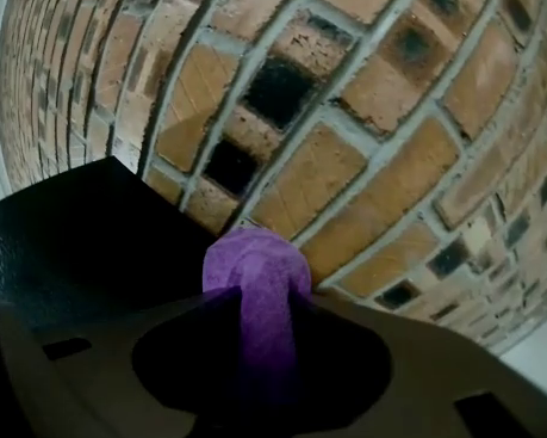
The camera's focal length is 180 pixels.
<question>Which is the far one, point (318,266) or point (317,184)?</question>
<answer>Of point (318,266) and point (317,184), the camera is farther from point (318,266).</answer>
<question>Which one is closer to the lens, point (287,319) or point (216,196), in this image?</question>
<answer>In the comparison between point (287,319) and point (216,196), the closer to the camera is point (287,319).</answer>
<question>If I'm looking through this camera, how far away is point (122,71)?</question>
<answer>As far as I can tell, point (122,71) is 11.0 cm from the camera.</answer>
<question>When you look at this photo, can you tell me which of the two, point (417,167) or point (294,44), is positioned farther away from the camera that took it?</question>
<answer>Looking at point (417,167) and point (294,44), the one further back is point (417,167).</answer>
